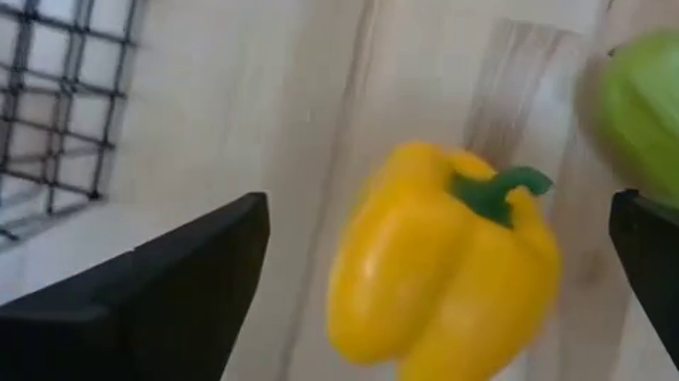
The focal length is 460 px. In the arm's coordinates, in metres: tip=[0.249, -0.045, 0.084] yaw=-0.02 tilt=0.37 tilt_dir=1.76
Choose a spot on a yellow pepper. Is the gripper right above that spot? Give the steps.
Yellow pepper: at (445, 271)
Where the gripper would land: (442, 194)
Gap right in the picture ≈ 0.000 m
Gap up in the picture ≈ -0.023 m
Picture right, in the arm's axes = (cos(yaw), sin(yaw)) = (cos(-0.02), sin(-0.02)) = (1.000, -0.020)
Picture up, in the arm's axes = (-sin(yaw), cos(yaw)) = (0.020, 1.000)
Move = gap right × picture right + gap up × picture up = 0.000 × (1.000, -0.020) + (-0.023) × (0.020, 1.000) = (0.000, -0.023) m
Goal = tip + move = (0.249, -0.045) + (0.000, -0.023) = (0.249, -0.068) m
Length of the move = √(0.000² + (-0.023)²) = 0.023 m
Lined up (within 0.02 m)? 0.023 ≥ 0.02, so no
